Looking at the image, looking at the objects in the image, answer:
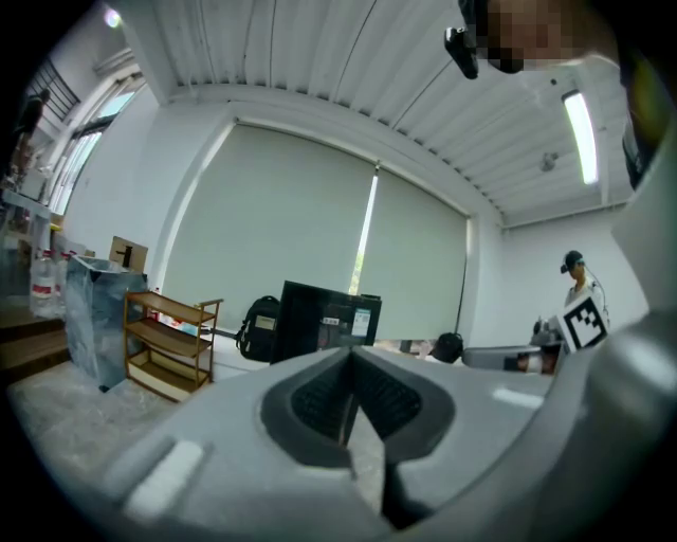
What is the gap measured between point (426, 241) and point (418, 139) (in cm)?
126.0

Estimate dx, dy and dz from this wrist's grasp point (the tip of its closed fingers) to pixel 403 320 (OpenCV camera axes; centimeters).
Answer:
(66.3, 50.6, 157.2)

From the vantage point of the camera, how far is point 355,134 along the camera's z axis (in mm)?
1409

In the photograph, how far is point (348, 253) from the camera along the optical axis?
1522 millimetres

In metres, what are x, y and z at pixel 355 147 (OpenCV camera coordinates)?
(0.137, -1.343, 1.500)

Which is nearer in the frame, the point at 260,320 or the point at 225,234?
the point at 260,320

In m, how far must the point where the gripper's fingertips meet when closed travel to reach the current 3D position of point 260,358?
1.225

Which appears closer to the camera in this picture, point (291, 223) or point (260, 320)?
point (260, 320)

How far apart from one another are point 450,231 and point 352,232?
150.9 centimetres

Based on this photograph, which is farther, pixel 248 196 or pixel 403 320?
pixel 403 320

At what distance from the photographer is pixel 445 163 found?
5.504ft

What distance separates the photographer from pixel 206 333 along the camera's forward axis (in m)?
1.047

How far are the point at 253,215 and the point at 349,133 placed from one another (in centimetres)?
130.1

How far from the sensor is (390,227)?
167.2cm

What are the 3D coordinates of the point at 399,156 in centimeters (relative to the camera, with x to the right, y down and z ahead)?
(64.9, -132.5, 157.4)

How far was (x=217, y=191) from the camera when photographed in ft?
3.760

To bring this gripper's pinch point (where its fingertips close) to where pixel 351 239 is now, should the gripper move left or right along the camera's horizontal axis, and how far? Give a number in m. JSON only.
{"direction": "right", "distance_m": 0.074}

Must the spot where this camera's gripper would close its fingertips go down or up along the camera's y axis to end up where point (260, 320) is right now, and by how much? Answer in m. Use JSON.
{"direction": "down", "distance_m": 0.308}

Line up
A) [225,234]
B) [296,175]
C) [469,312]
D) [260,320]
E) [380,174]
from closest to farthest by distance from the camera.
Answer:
[260,320], [225,234], [296,175], [380,174], [469,312]

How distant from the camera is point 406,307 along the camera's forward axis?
5.576 feet

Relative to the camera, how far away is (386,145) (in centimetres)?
149.7

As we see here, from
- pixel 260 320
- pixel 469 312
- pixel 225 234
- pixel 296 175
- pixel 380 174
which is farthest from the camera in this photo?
pixel 469 312

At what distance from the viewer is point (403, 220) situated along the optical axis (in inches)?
68.12

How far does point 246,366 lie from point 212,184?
159.8 centimetres

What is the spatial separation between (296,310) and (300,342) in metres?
0.116

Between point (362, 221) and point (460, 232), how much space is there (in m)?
1.676

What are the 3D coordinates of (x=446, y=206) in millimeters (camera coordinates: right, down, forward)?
(1510, -924, 2012)
